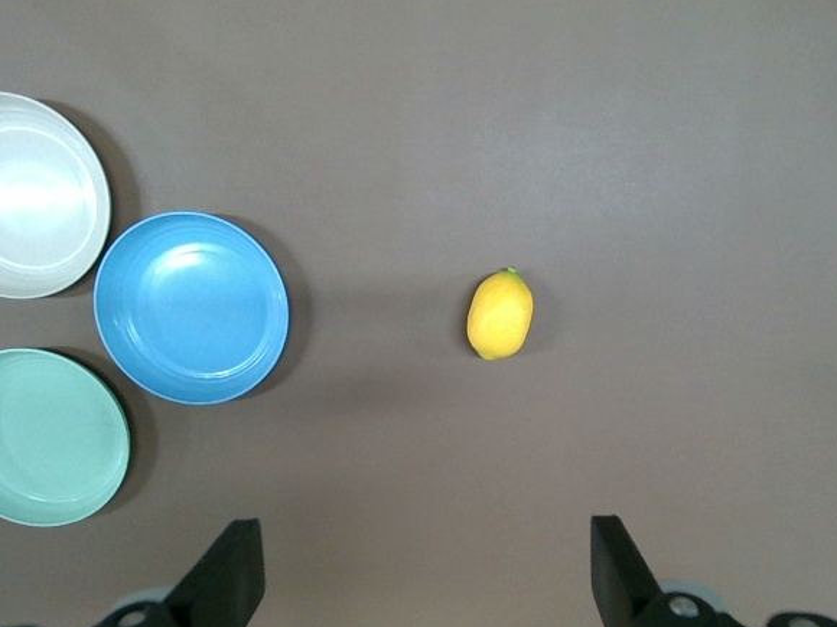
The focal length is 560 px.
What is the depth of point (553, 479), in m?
0.617
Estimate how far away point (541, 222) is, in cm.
57.2
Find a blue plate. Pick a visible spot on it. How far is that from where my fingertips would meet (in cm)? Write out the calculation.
Where the fingertips would meet: pixel (428, 525), depth ≈ 16.4 cm
Blue plate: pixel (191, 307), depth ≈ 58.2 cm
Forward = object depth - fingertip depth = 58.2 - 16.4 = 41.8 cm
Right of the fingertips ≈ -27.6 cm
Down from the fingertips ≈ -7.5 cm
Total distance = √(forward² + right² + down²) = √(41.8² + (-27.6)² + (-7.5)²) = 50.6 cm
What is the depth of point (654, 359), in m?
0.594
